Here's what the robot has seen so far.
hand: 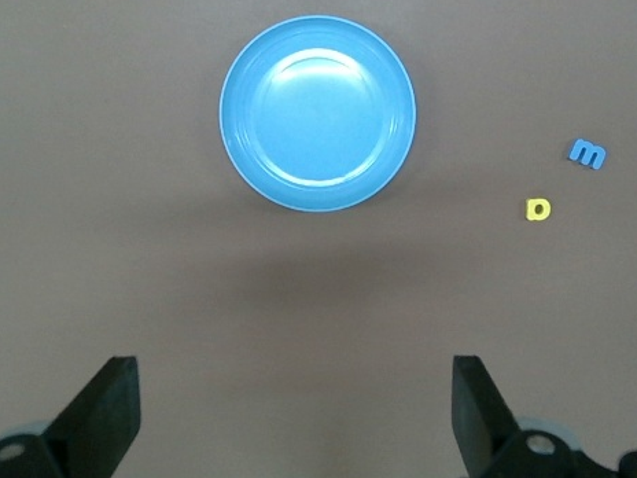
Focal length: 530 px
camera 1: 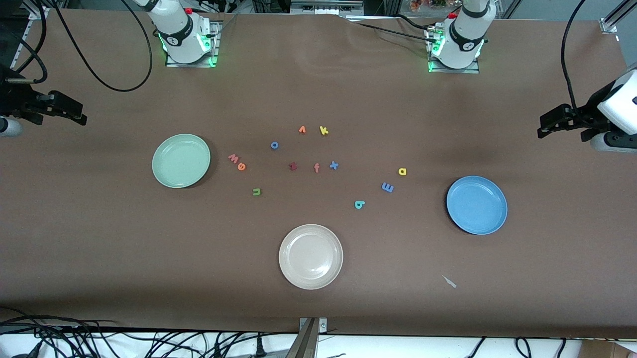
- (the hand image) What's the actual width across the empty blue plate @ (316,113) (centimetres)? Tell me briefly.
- Roughly 19.8 centimeters.
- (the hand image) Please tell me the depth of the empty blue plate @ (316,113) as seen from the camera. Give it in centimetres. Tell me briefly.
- About 55.2 centimeters from the camera.
